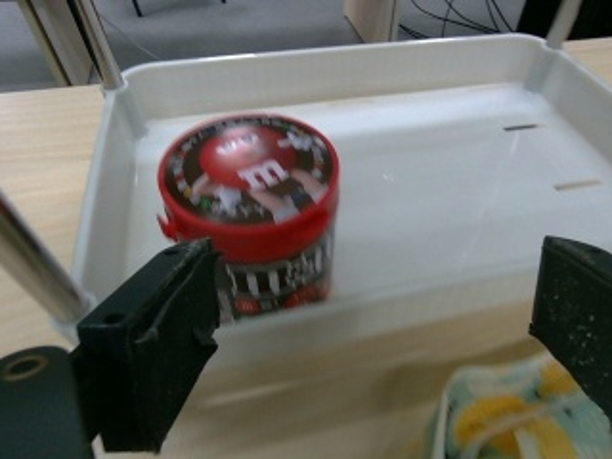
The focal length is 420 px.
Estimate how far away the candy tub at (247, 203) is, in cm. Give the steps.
True size ≈ 5.5 cm
Opposite edges: (167, 214), (333, 221)
Apparent size = √((333 − 167)² + (221 − 214)²) = 166 px
Depth = focal length × true size / apparent size = 420 × 5.5 / 166 = 13.9 cm
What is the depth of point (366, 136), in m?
0.285
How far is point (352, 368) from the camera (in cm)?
21.5
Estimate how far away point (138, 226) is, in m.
0.225
